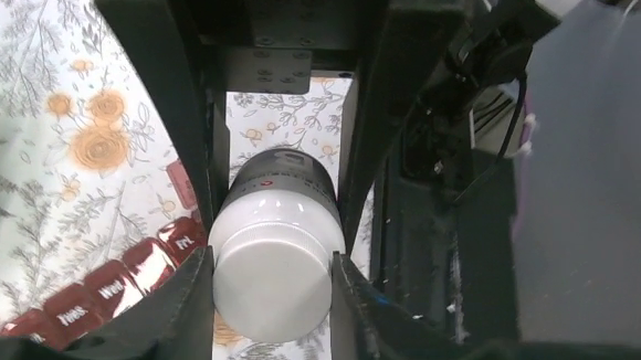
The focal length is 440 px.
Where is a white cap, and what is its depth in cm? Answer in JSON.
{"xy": [271, 272], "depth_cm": 13.5}
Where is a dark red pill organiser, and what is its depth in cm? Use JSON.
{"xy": [114, 287], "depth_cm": 29.1}
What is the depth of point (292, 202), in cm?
14.9
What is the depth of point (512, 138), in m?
0.43
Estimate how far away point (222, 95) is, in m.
0.18
